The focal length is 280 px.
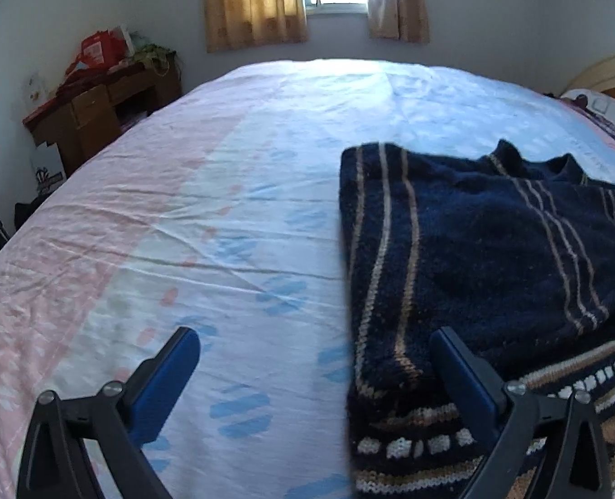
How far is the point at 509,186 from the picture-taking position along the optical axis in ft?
0.607

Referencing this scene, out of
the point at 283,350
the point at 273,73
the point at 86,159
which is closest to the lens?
the point at 283,350

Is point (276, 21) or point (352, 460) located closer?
point (352, 460)

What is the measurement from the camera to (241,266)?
7.09 inches

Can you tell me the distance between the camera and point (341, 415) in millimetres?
108

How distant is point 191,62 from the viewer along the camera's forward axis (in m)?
1.662

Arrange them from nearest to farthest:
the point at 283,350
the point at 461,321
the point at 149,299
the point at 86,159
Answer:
the point at 461,321, the point at 283,350, the point at 149,299, the point at 86,159

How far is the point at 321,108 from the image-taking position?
404mm

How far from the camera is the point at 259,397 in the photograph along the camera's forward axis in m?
0.116

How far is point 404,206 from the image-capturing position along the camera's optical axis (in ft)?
0.569

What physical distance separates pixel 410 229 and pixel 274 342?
0.101 metres

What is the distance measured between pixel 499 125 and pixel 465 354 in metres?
0.473

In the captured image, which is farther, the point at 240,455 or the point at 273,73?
the point at 273,73

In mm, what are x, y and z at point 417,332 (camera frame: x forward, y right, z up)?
(111, 48, -36)

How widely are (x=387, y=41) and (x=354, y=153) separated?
1.876 meters

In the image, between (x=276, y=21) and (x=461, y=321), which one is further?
(x=276, y=21)

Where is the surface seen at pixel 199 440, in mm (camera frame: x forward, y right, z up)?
(98, -50, -87)

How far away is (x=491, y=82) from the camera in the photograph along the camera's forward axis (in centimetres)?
76.4

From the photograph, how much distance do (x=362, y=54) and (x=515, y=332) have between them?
2.011 meters

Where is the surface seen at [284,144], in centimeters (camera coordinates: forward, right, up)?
(31.1, -2.8, 12.3)

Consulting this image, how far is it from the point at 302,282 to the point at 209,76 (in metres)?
2.217

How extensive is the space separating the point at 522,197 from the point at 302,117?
0.313 meters

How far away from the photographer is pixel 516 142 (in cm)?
31.2
